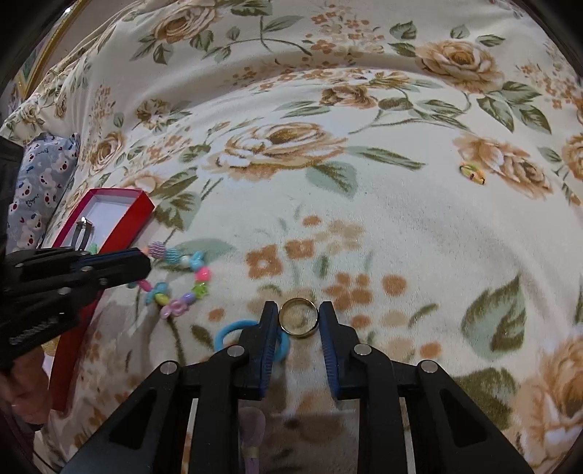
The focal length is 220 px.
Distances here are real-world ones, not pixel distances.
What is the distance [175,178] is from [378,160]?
0.792 ft

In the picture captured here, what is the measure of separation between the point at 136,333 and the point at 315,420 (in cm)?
14.2

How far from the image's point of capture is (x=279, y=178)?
0.189 metres

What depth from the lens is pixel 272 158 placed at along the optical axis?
21.0 cm

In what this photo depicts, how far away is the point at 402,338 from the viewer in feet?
0.334

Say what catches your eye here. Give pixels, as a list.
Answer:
- bead bracelet (182,276)
- gold ring (298,317)

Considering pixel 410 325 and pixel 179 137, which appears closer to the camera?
pixel 410 325

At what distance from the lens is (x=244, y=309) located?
0.132 metres

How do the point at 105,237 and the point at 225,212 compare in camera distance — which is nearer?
the point at 225,212

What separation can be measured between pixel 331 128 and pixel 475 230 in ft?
0.604

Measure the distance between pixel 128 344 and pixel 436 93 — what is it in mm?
509

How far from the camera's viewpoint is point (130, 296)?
15.7cm

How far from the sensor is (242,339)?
0.291 ft

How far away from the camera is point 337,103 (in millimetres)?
267

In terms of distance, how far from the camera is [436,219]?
136 mm

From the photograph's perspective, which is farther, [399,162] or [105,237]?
[105,237]

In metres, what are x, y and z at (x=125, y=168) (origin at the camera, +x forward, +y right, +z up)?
(0.346, -0.355, 0.170)

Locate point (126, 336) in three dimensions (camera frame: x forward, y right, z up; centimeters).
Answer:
(13.3, -13.6, -6.9)
